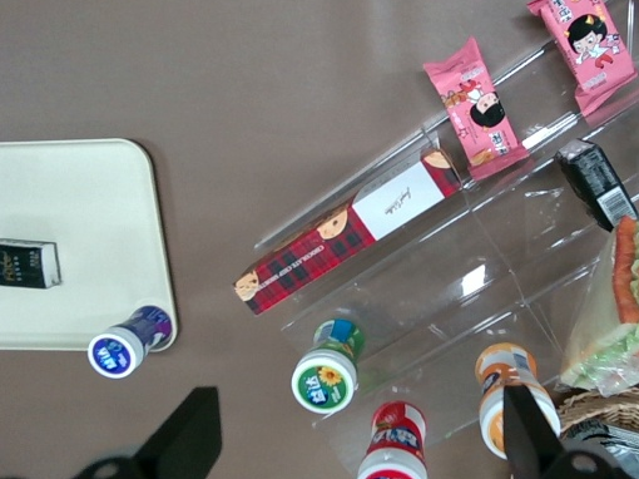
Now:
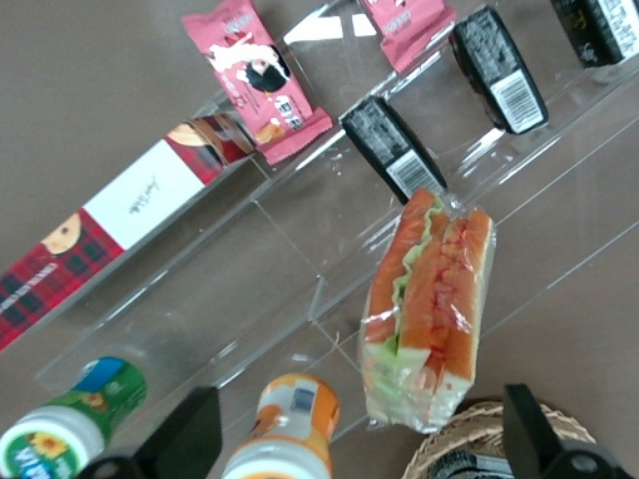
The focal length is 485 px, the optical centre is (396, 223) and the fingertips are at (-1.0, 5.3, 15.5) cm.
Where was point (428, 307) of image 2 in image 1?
out of view
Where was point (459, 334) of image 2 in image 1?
out of view
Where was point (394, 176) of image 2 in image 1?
[602, 204]
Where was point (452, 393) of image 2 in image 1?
out of view
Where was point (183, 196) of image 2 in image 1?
[427, 204]
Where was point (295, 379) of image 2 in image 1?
[509, 346]
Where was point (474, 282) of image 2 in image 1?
out of view
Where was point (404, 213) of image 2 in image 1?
[617, 234]
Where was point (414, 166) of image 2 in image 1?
[617, 198]
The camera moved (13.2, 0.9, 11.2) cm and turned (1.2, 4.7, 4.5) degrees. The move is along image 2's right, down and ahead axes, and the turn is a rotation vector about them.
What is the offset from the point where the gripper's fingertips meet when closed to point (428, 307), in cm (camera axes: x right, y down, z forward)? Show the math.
Match in image 1: out of view, so can't triangulate
Estimated depth ≈ 20.5 cm
Right of the camera = (x - centre x) · depth / focal length = (428 - 396) · 20.5 / 485 = 1.4 cm
Down from the camera = (y - centre y) · depth / focal length = (307 - 223) · 20.5 / 485 = 3.6 cm
Offset = (right, down, depth) - fingertips = (1.4, 3.6, 20.5) - (-1.0, 5.3, 15.5) = (2.4, -1.7, 5.0) cm
Is that point where the fingertips would close? no
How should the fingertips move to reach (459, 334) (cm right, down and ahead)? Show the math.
Match in image 1: out of view, so can't triangulate
Estimated depth ≈ 19.5 cm
Right of the camera = (x - centre x) · depth / focal length = (459 - 396) · 19.5 / 485 = 2.5 cm
Down from the camera = (y - centre y) · depth / focal length = (334 - 223) · 19.5 / 485 = 4.5 cm
Offset = (right, down, depth) - fingertips = (2.5, 4.5, 19.5) - (-1.0, 5.3, 15.5) = (3.5, -0.8, 4.0) cm
Is that point where the fingertips would close? no
